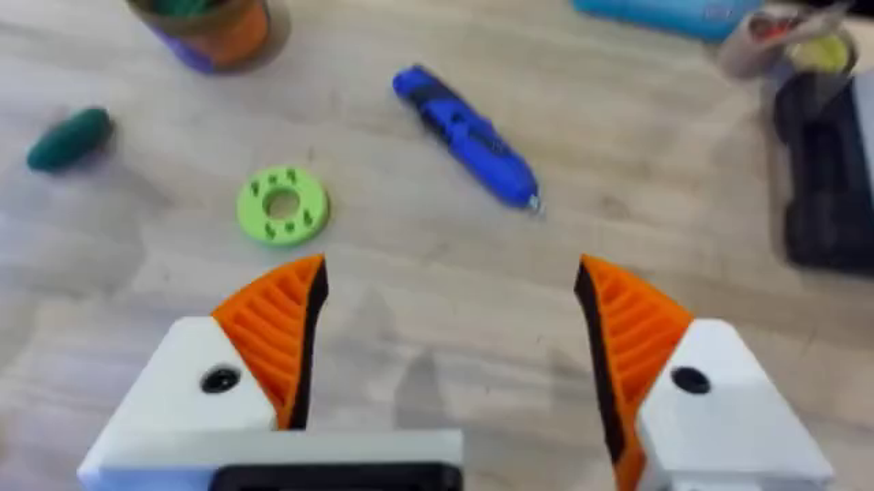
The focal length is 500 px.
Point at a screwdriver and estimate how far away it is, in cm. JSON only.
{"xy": [464, 137], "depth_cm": 52.6}
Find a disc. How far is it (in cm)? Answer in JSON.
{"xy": [284, 205], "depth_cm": 52.8}
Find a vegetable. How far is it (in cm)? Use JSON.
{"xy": [68, 139], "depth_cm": 51.4}
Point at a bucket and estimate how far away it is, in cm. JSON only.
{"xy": [206, 27], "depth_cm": 50.3}
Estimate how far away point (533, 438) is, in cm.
47.1
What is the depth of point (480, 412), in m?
0.476
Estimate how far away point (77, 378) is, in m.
0.469
